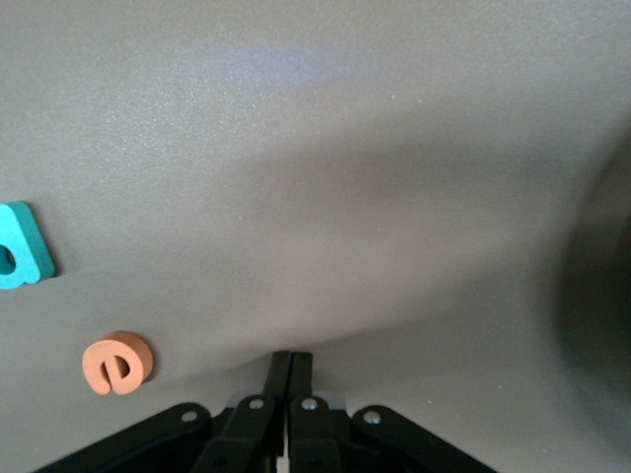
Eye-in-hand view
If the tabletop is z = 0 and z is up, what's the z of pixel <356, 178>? 0.0 centimeters.
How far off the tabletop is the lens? 14.0 centimeters.
